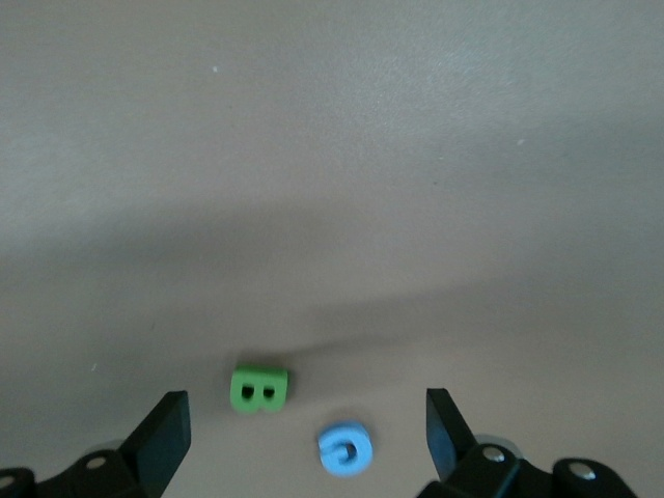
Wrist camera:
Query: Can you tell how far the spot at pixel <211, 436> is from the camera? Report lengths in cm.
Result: 24
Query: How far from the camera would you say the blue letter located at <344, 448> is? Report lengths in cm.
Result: 24
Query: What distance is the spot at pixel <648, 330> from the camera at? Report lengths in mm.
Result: 241
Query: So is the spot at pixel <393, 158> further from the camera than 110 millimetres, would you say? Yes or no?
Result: yes
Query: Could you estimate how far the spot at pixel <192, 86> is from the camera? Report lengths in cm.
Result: 20
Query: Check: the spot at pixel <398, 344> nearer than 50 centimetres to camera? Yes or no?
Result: yes
